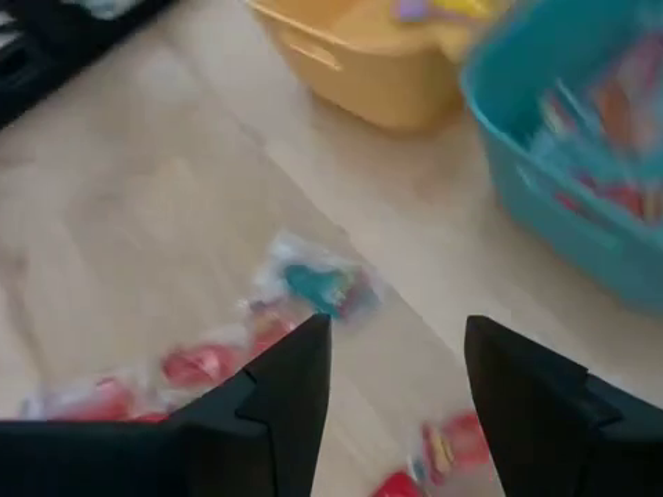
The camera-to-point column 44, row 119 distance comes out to 39 cm.
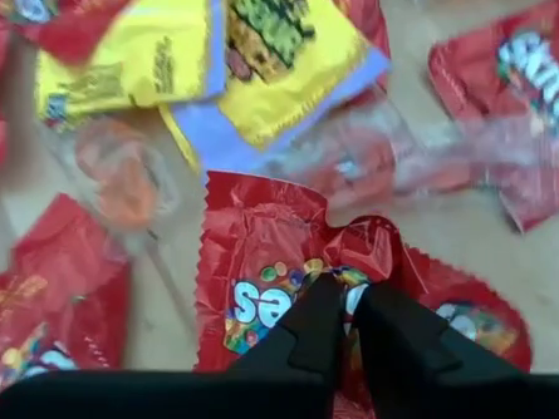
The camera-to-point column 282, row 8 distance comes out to 15 cm.
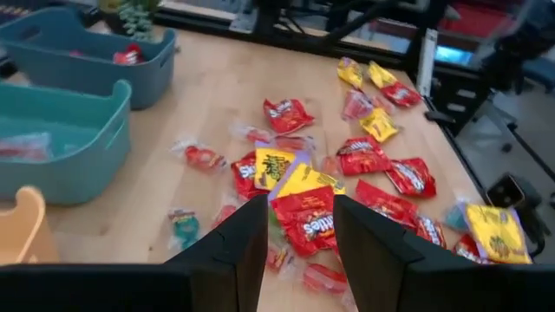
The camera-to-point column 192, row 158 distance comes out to 36 cm.
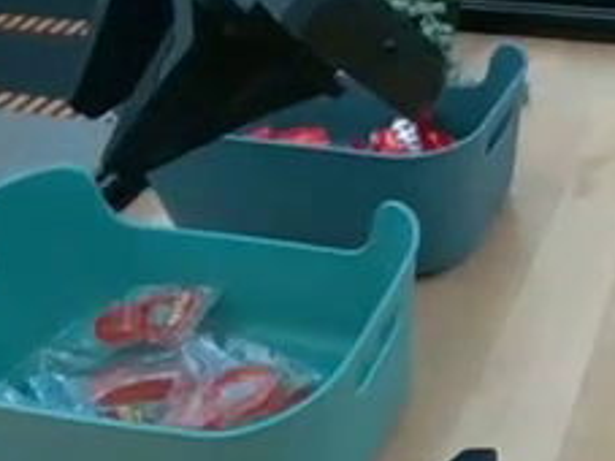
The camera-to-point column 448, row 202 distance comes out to 43 cm.
